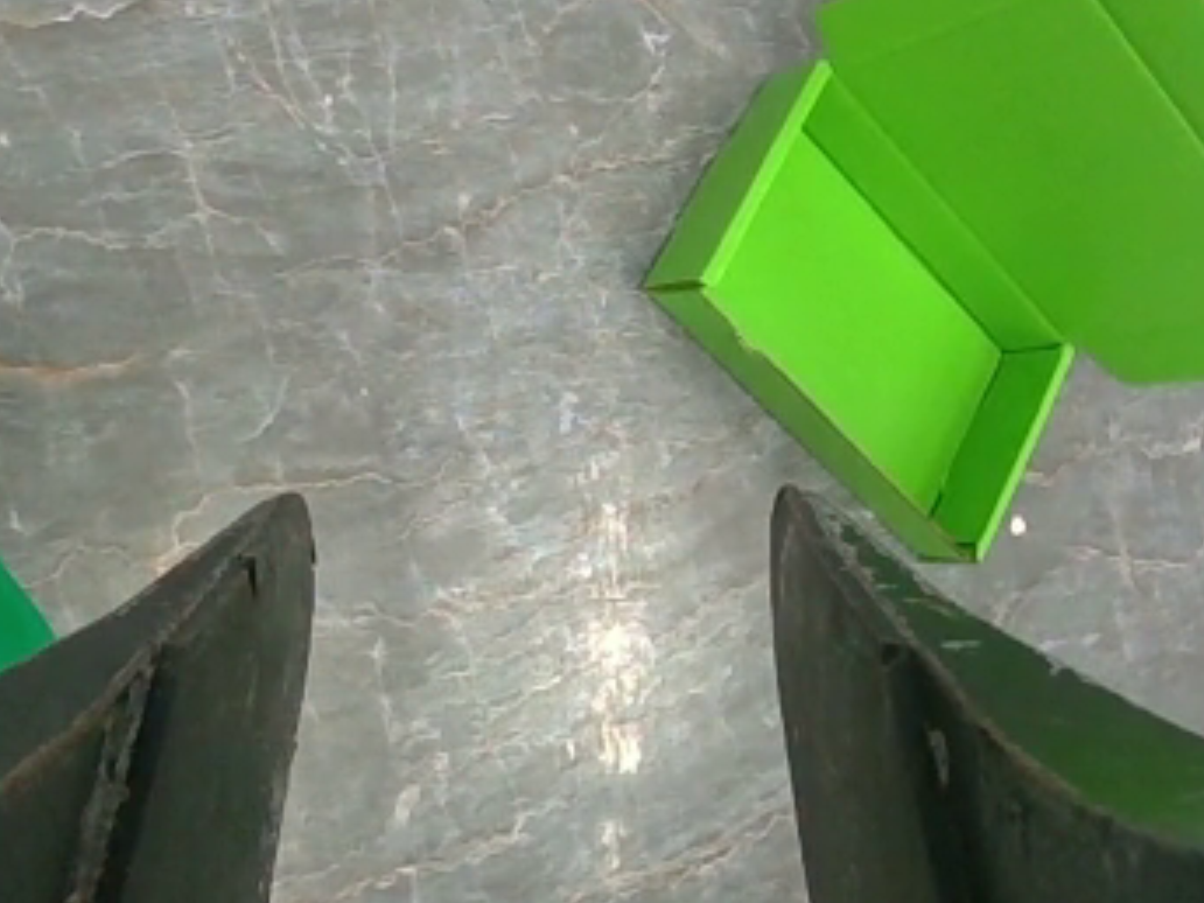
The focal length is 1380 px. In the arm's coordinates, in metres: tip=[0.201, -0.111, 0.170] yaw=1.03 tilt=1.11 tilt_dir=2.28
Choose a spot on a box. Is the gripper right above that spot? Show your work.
Box: at (1037, 159)
Where the gripper would land: (126, 548)
Gap right in the image ~ 0.217 m
Gap up in the image ~ 0.100 m
Image right, in the arm's axes = (cos(yaw), sin(yaw)) = (cos(1.03), sin(1.03)) = (0.515, 0.857)
Image up, in the arm's axes = (-sin(yaw), cos(yaw)) = (-0.857, 0.515)
Move = gap right * image right + gap up * image up = 0.217 * (0.515, 0.857) + 0.100 * (-0.857, 0.515) = (0.026, 0.237) m
New position = tip + move = (0.201, -0.111) + (0.026, 0.237) = (0.227, 0.126) m
Length of the move = sqrt(0.026**2 + 0.237**2) = 0.238 m
Lined up (within 0.02 m)? 0.238 >= 0.02, so no
